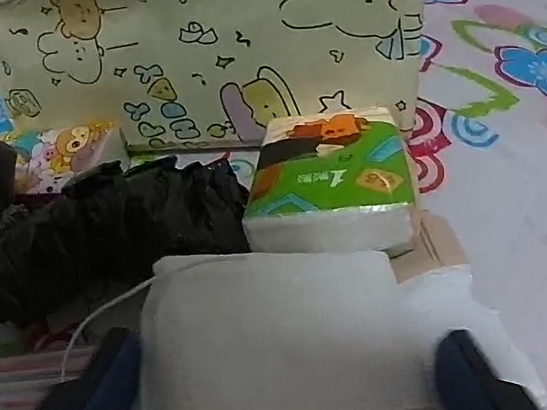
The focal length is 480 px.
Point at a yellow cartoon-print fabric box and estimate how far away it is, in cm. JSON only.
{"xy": [206, 46], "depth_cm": 17.6}
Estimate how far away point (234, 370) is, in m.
0.103
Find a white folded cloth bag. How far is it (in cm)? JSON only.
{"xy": [285, 409], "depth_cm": 9.6}
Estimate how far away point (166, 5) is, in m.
0.164
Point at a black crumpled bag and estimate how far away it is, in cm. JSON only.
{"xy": [121, 231], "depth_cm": 14.5}
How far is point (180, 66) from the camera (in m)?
0.183
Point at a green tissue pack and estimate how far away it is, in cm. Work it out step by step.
Location: (331, 184)
Endpoints: (253, 177), (415, 184)
Span in the image = sqrt((415 - 253)^2 + (184 - 177)^2) = 162 px
Real span ≈ 5.4 cm
Distance = focal length * real span / span in the image = 480 * 5.4 / 162 = 16.0 cm
